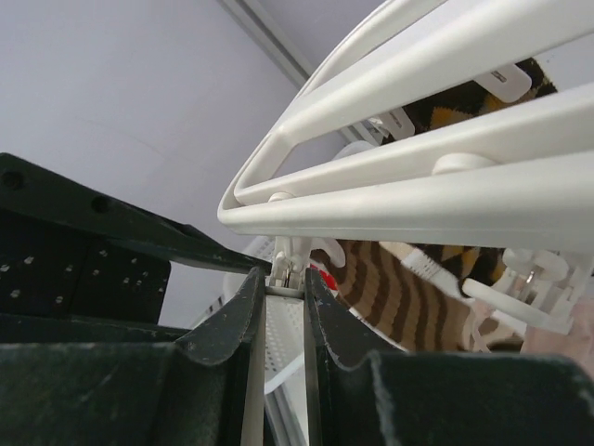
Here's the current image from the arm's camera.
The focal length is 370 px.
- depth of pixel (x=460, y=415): 3 centimeters
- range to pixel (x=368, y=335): 8 centimeters
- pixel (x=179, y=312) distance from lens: 81 centimeters
